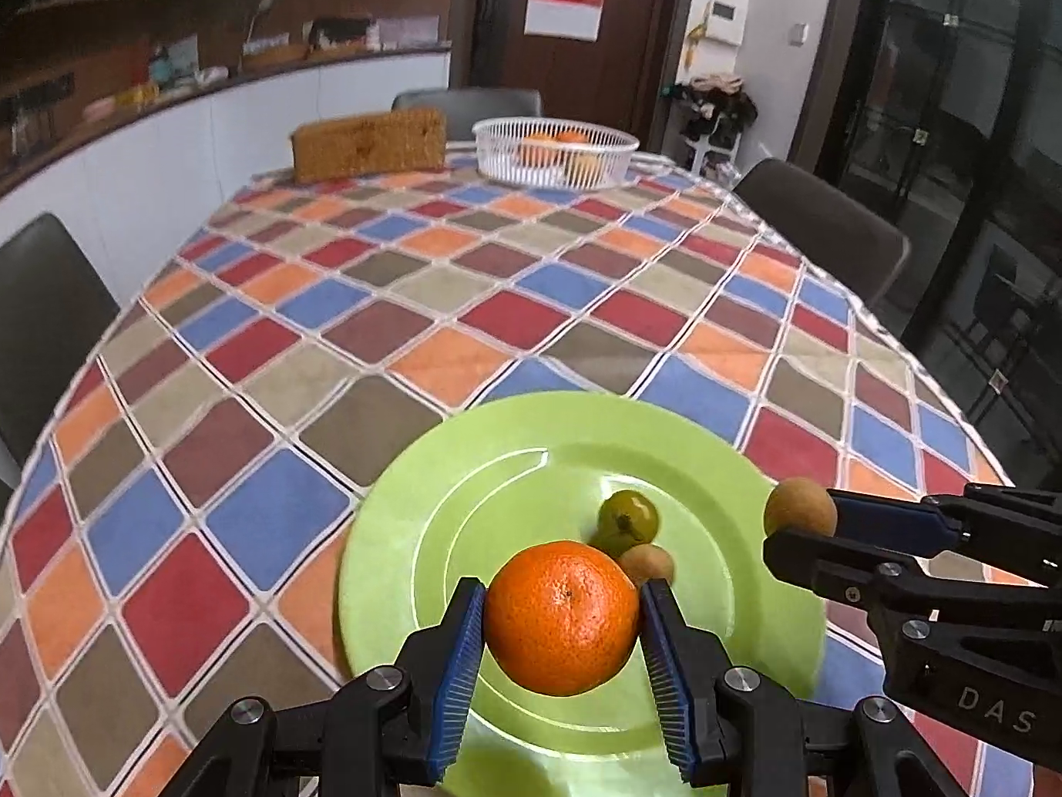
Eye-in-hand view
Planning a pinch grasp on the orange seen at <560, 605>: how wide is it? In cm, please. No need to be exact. 4
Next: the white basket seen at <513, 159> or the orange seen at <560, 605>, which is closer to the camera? orange
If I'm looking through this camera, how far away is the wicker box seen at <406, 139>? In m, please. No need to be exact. 0.58
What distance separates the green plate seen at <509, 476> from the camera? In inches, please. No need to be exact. 9
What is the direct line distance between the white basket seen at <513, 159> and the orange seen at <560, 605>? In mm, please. 674
